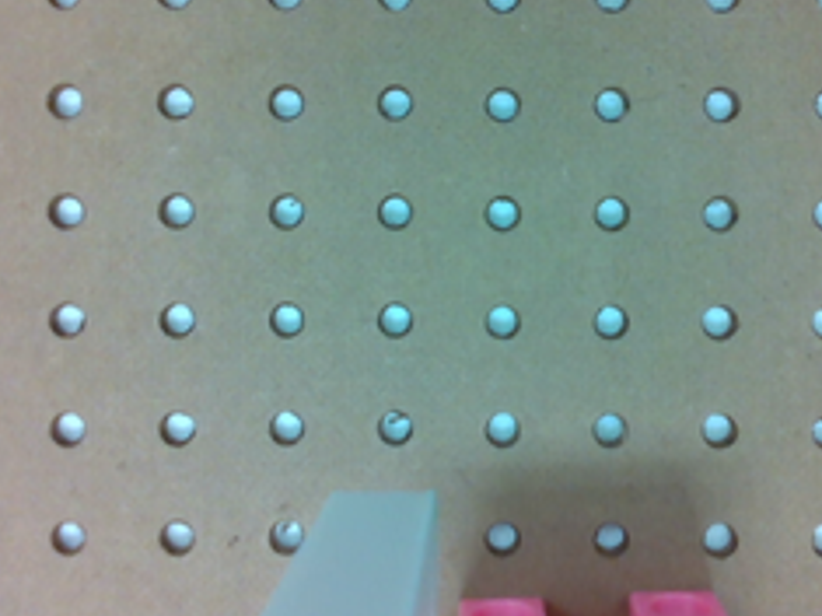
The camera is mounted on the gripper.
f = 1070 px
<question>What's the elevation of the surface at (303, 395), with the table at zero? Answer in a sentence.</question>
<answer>Relative to the table, the height of the surface at (303, 395) is 0 millimetres.</answer>
